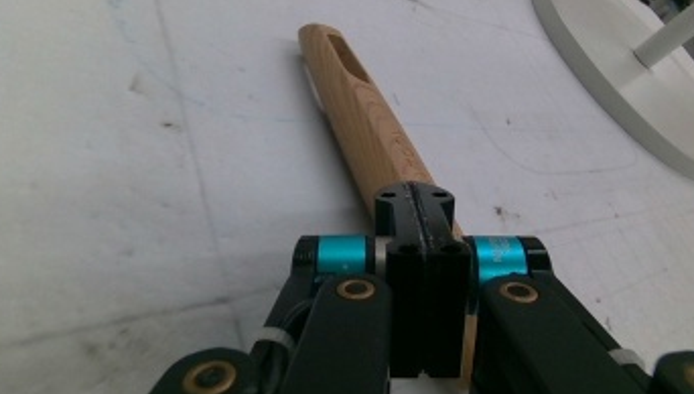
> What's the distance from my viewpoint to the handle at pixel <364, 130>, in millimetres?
about 115 mm
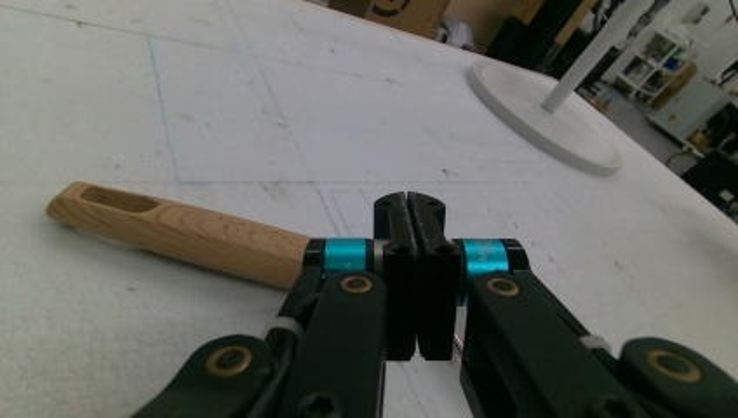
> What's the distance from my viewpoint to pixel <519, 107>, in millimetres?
about 410 mm
